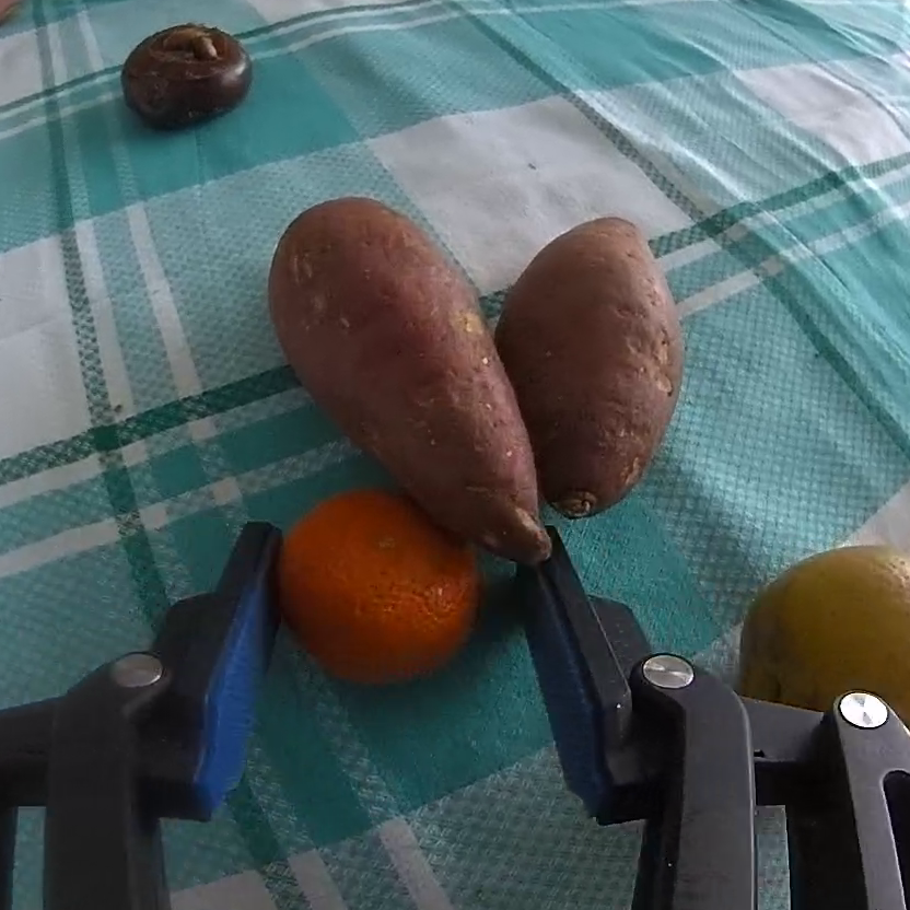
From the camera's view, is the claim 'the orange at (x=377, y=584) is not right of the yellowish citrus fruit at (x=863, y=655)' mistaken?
no

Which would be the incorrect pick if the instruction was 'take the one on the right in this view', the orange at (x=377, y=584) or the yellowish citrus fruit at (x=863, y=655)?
the orange

